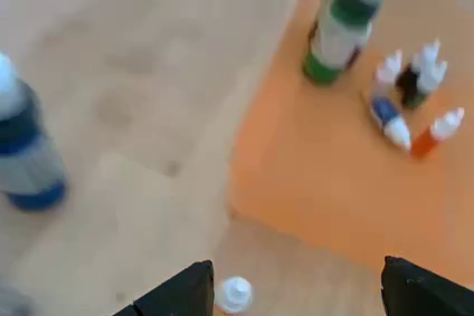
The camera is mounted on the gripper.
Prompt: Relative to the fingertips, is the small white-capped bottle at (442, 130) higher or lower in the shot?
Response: Higher.

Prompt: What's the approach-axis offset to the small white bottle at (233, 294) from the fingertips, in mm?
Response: 56 mm.

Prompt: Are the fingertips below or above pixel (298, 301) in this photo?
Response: Above.

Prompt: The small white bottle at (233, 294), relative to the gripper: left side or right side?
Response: Left.

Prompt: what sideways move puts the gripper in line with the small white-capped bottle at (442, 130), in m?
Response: 0.132 m right.

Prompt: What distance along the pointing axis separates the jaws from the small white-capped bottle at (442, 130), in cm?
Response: 19.4 cm.

